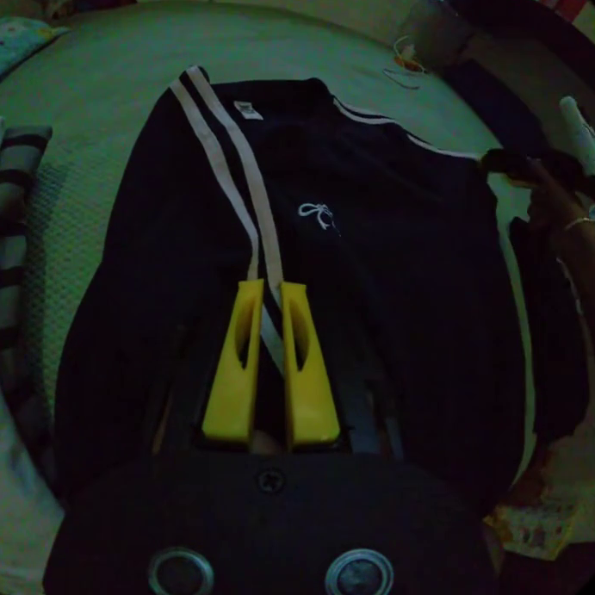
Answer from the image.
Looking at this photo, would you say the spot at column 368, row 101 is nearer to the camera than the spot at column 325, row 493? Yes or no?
no
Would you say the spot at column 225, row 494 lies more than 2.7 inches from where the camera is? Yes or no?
no
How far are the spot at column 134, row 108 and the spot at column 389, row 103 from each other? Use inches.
21.7
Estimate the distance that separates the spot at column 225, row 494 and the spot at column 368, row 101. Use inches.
25.2
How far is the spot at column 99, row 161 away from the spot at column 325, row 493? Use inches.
13.5
